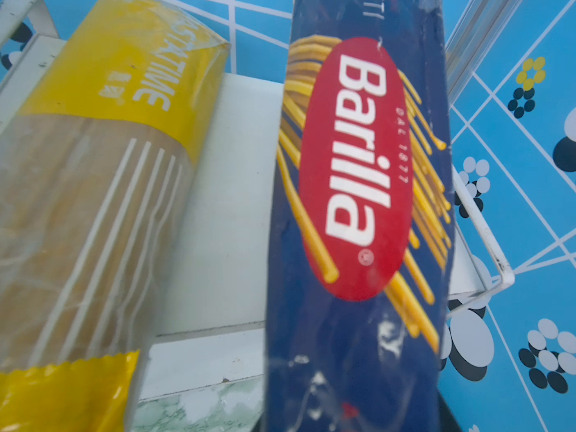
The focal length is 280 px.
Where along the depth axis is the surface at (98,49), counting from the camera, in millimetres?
184 mm
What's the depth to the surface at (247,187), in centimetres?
18.6 cm
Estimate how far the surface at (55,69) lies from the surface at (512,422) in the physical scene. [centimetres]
53.6 cm
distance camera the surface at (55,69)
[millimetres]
173 mm
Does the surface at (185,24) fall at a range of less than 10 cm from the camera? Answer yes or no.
No
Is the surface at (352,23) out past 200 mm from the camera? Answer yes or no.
No
